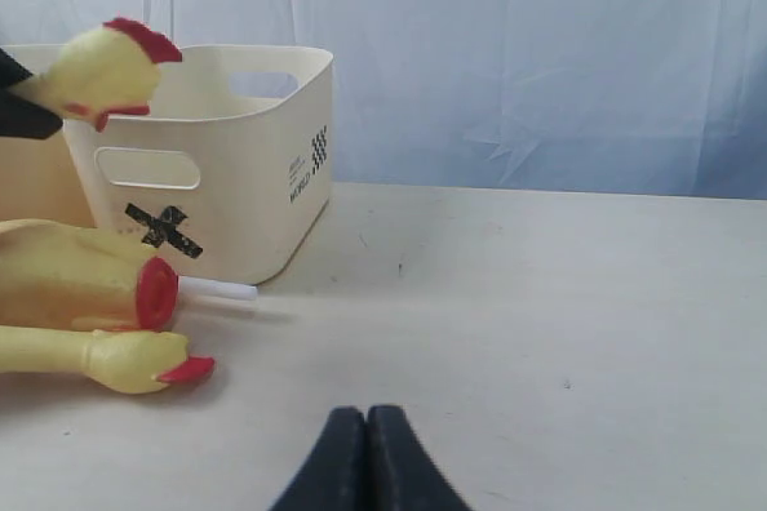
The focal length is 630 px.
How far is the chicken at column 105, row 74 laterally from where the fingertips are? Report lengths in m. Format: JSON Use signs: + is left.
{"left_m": 0.145}
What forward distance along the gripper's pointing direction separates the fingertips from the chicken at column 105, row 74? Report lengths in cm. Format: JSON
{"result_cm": 28.4}
